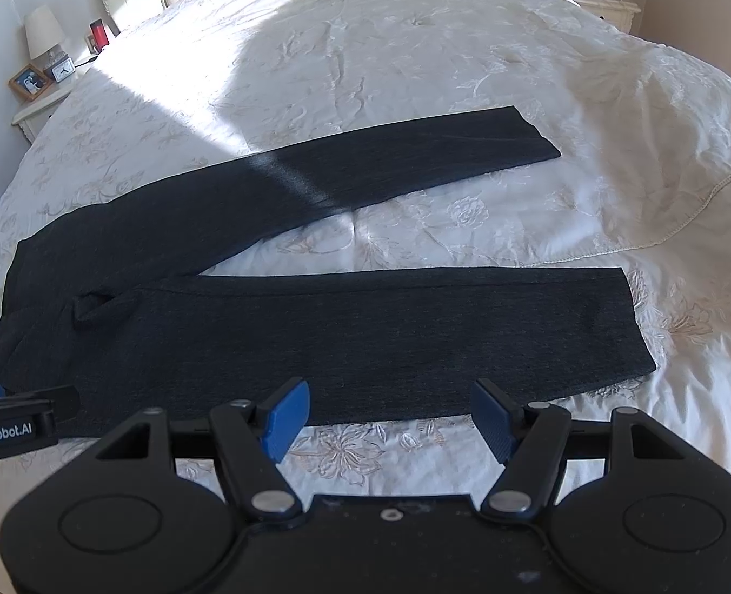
(1) Pixel [694, 80] is how far from the camera? Answer in a sentence.
Solution: I'd say 16 inches.
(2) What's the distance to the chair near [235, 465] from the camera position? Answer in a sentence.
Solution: No chair in view, so I can't say.
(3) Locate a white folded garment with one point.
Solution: I don't see the white folded garment anywhere in the frame.
(4) Tell me the distance from the viewpoint to the cream embroidered bedspread near [545, 68]. Tell me briefly.
Solution: Somewhere near 25 inches.
